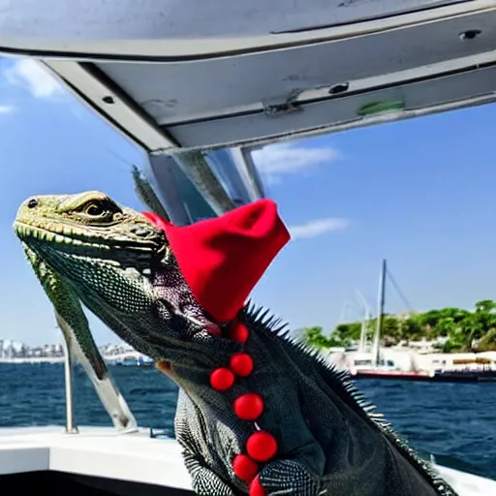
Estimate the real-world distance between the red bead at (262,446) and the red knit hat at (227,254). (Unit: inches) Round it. 3 in
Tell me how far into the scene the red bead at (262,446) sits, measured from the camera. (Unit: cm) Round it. 56 cm
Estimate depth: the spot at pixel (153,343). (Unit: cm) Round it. 55 cm
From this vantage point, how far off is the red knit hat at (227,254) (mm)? 554 mm
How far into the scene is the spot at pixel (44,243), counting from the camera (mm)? 550 mm
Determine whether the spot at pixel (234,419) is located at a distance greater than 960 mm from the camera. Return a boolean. false
